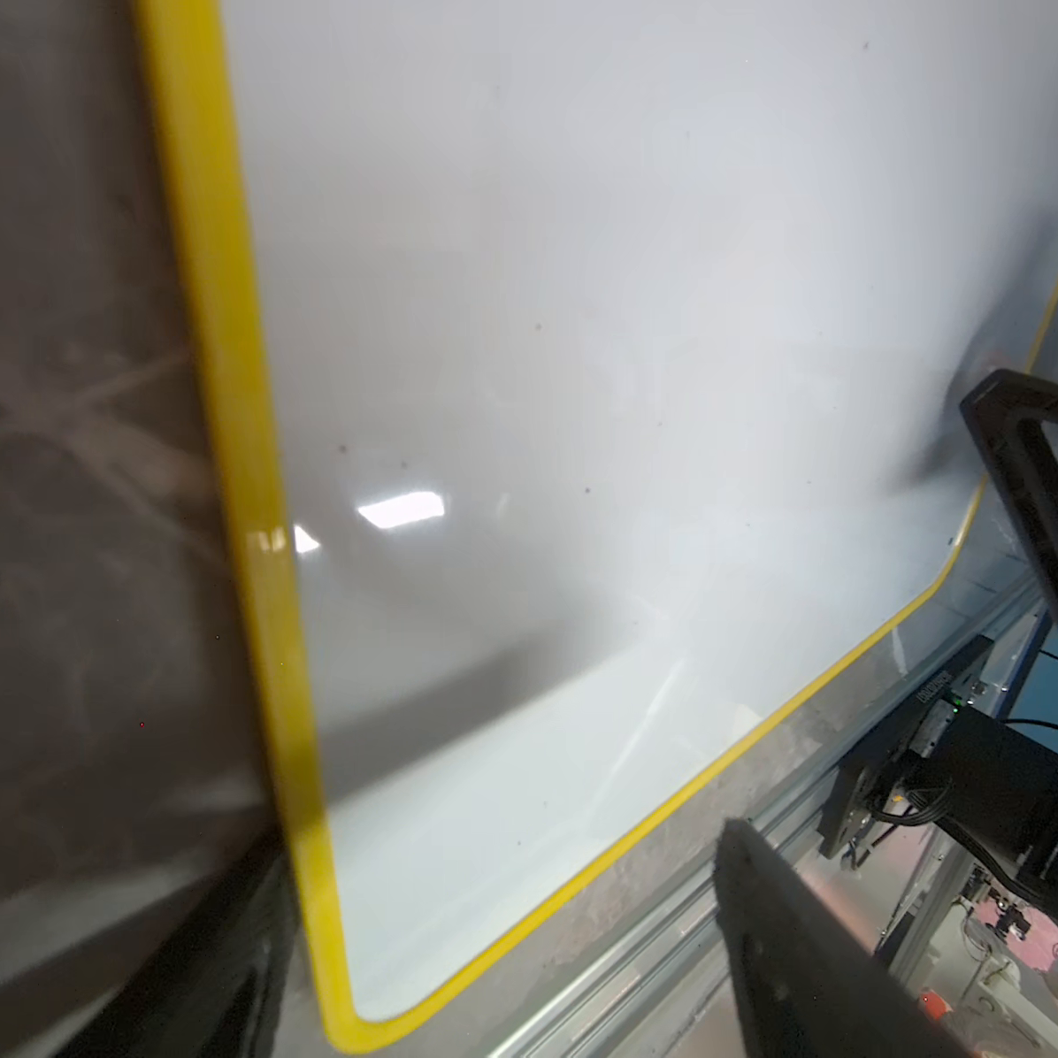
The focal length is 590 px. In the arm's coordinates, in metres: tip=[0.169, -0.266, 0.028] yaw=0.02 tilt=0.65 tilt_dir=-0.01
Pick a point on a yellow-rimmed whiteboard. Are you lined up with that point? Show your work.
Yellow-rimmed whiteboard: at (613, 274)
Spot straight below the gripper: (457, 785)
Gap right in the picture ≈ 0.025 m
Gap up in the picture ≈ 0.080 m
Picture right, in the arm's axes = (cos(yaw), sin(yaw)) = (cos(0.02), sin(0.02)) = (1.000, 0.020)
Picture up, in the arm's axes = (-sin(yaw), cos(yaw)) = (-0.020, 1.000)
Move = gap right × picture right + gap up × picture up = 0.025 × (1.000, 0.020) + 0.080 × (-0.020, 1.000) = (0.023, 0.081) m
Goal = tip + move = (0.169, -0.266) + (0.023, 0.081) = (0.192, -0.185) m
Distance to move = √(0.023² + 0.081²) = 0.084 m
Lined up (within 0.02 m)? 0.084 ≥ 0.02, so no
